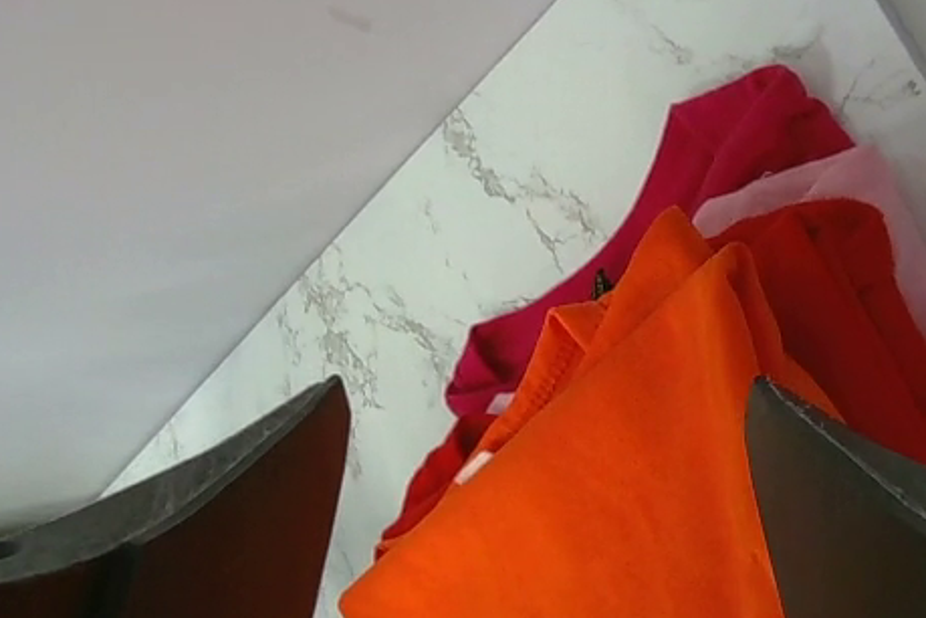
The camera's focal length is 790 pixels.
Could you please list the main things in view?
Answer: Folded clothes, a marble-patterned surface, two gripper fingers
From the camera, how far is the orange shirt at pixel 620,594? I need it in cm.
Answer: 23.0 cm
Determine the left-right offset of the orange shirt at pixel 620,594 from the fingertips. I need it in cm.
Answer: 2.1 cm to the right
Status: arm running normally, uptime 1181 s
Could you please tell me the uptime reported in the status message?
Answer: The reported uptime is 1181 s.
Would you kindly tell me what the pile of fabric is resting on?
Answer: The pile of fabric is on a white surface with a grey marble pattern.
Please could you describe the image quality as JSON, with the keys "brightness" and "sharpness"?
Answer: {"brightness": "well lit", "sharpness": "slightly soft"}
